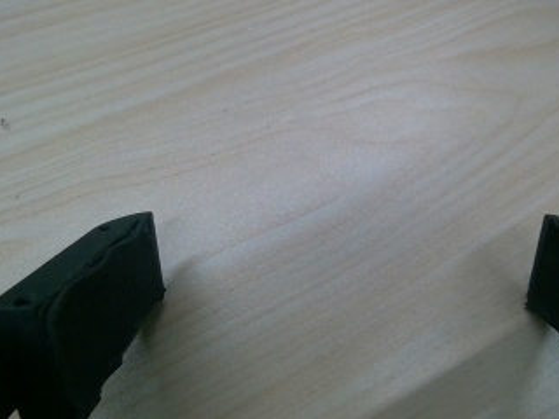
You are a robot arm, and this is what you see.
I'd like to know which is nearer the camera: the point at (247, 130) or the point at (191, 315).
Answer:
the point at (191, 315)
Could you estimate how far the point at (271, 145) is from the camera? (in cm)
Answer:
about 11.7 cm
Depth estimate for the point at (273, 196), please. (in cm)
Answer:
about 10.9 cm
The point at (144, 178) is further than the point at (372, 299) by how much? (in cm)
Answer:
about 2.1 cm
